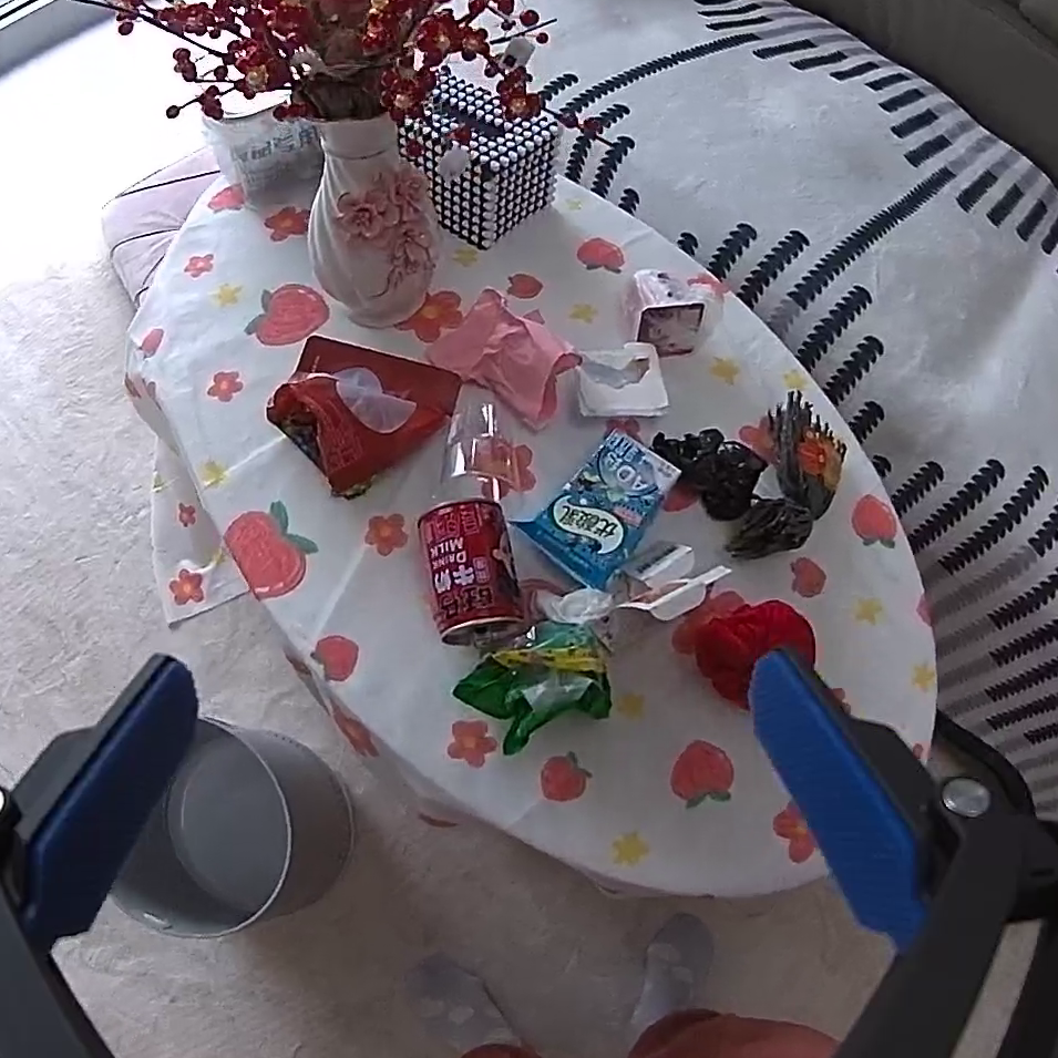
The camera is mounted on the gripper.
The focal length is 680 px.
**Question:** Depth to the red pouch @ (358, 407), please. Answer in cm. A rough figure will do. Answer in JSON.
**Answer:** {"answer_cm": 52}

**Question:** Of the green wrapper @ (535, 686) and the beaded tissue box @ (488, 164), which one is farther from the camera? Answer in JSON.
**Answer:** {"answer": "beaded tissue box"}

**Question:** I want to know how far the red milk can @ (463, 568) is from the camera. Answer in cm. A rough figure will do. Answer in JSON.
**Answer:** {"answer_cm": 45}

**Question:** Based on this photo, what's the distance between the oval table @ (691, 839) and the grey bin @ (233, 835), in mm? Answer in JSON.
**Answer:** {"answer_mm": 576}

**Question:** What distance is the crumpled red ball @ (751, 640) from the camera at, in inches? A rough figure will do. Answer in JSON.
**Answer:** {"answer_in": 17}

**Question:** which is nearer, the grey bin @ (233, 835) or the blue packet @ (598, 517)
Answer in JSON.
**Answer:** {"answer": "blue packet"}

